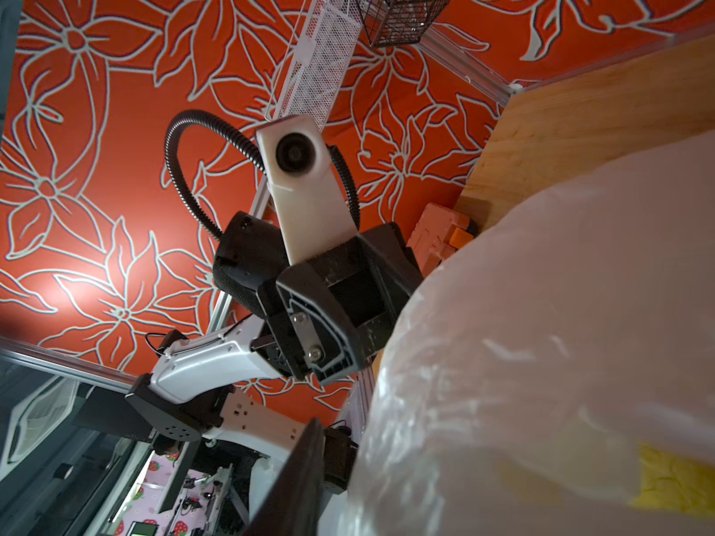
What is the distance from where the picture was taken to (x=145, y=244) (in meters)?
0.72

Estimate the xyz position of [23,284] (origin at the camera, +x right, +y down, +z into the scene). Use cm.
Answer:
(-76.5, 3.6, 71.9)

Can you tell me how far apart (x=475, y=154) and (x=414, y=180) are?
167 millimetres

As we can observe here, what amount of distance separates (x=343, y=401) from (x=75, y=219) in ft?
2.62

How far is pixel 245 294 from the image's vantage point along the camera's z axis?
0.27 m

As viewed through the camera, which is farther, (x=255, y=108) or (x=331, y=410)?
(x=331, y=410)

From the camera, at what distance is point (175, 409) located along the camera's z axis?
43.5 cm

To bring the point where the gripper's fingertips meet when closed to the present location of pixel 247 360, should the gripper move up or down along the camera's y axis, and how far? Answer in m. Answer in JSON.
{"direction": "down", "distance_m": 0.052}

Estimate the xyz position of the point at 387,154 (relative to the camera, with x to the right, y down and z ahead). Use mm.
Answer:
(73, -259, 723)

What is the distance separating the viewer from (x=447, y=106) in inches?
27.64

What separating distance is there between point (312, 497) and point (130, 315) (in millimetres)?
891

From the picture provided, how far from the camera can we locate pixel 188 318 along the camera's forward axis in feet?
2.60

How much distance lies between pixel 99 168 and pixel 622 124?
941 millimetres

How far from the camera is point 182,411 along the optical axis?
44.0cm

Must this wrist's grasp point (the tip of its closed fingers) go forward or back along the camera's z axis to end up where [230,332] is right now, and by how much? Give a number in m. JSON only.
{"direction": "forward", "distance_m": 0.281}

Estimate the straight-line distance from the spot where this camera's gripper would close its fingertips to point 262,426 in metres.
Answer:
0.46

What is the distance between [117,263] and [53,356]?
11.21 inches

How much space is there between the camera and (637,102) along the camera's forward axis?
1.168 ft

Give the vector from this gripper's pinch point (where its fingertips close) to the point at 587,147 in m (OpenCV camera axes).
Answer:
(0.319, -0.207, 0.308)

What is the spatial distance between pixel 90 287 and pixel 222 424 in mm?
543

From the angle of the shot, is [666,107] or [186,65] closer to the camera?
[666,107]

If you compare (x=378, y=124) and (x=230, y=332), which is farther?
(x=378, y=124)

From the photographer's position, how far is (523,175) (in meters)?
0.51

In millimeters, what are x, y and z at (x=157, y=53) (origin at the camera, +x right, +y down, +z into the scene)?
(-402, -403, 611)

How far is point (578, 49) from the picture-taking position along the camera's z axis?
18.29 inches

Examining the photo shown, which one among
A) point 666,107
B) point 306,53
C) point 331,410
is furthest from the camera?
point 331,410

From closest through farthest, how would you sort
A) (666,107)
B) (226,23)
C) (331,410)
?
(666,107), (226,23), (331,410)
